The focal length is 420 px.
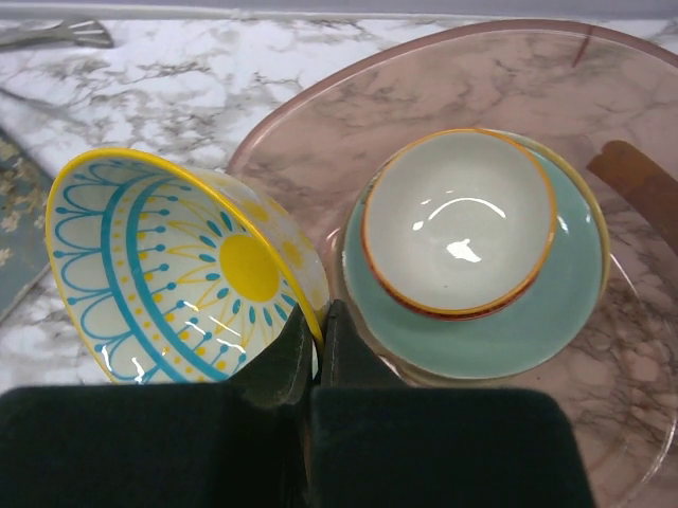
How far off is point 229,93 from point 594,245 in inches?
16.48

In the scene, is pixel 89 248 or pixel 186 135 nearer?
pixel 89 248

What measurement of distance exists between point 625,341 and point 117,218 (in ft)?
1.330

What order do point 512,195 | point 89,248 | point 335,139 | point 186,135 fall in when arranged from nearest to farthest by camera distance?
point 89,248 → point 512,195 → point 335,139 → point 186,135

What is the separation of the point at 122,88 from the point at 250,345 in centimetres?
48.6

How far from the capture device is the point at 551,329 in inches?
12.07

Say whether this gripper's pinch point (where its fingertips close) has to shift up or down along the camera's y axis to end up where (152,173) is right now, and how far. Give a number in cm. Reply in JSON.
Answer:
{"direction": "up", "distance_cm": 4.9}

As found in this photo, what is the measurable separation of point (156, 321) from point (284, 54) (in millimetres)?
416

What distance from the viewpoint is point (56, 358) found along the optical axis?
0.445 meters

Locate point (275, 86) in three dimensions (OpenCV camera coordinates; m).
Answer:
(-0.078, -0.201, 0.489)

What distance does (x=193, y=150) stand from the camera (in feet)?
1.585

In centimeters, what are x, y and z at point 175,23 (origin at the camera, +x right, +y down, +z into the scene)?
(-21.8, -30.4, 53.8)

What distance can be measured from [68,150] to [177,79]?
162 millimetres

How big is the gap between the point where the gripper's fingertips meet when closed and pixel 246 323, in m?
0.052

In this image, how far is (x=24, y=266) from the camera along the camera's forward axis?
473 mm

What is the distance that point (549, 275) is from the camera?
317 millimetres

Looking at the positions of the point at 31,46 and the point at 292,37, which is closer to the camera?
the point at 292,37

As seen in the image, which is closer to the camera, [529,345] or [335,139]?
[529,345]

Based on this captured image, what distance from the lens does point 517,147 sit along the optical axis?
0.235m

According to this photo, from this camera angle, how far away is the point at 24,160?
0.511m

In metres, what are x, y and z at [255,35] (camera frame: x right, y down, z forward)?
(-0.107, -0.275, 0.513)

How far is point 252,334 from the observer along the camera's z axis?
18.4cm

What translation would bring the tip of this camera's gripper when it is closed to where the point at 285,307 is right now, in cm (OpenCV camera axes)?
(-1.7, 0.2, 2.5)

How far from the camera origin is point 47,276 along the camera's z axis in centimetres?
47.0

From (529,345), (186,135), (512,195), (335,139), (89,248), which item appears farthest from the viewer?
(186,135)

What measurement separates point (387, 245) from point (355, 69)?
30.0 cm

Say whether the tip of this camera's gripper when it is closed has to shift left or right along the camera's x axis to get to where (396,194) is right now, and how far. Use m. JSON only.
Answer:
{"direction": "right", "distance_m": 0.042}
